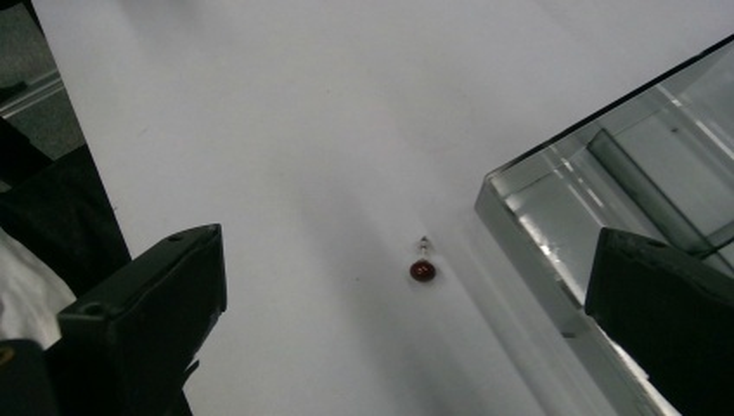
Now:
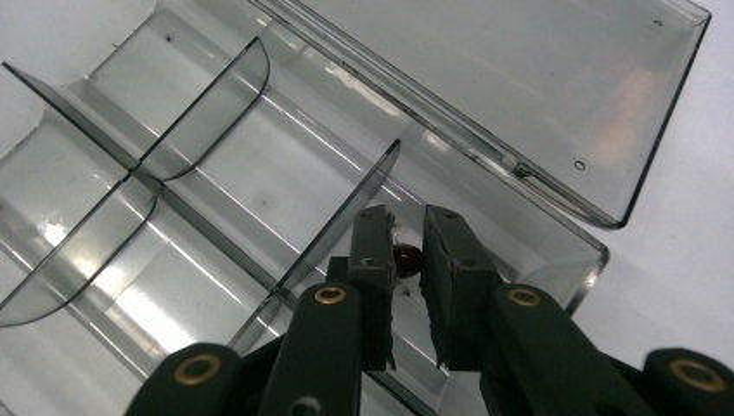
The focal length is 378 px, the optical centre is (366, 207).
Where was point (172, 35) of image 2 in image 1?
[679, 128]
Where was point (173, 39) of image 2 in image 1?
[680, 132]
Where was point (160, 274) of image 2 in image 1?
hidden
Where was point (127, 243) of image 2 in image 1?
hidden
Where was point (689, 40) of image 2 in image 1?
out of view
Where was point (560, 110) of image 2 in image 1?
out of view
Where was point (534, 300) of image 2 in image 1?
on the gripper
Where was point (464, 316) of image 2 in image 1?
on the gripper
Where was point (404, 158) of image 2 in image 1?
out of view
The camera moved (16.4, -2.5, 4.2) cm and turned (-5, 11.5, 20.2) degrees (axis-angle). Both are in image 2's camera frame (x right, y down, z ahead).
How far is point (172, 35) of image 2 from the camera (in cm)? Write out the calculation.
Same point in image 1: (679, 128)
Lens distortion: small
Corrected for the turn = (679, 128) rotated by (5, -11.5, -20.2) degrees = (531, 23)
Disparity in x = 531 − 172 = 359 px
Pixels from centre = 531 − 366 = 165 px
Depth = (focal length × move right − pixels from centre × move ahead) / disparity = (378 × 16.4 − 165 × 4.2) / 359 = (6199.2 − 693) / 359 = 5506.2 / 359 = 15.3 cm
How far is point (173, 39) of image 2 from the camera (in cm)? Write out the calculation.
Same point in image 1: (680, 132)
Lens distortion: small
Corrected for the turn = (680, 132) rotated by (5, -11.5, -20.2) degrees = (533, 26)
Disparity in x = 533 − 173 = 360 px
Pixels from centre = 533 − 366 = 167 px
Depth = (focal length × move right − pixels from centre × move ahead) / disparity = (378 × 16.4 − 167 × 4.2) / 360 = (6199.2 − 701.4) / 360 = 5497.8 / 360 = 15.3 cm
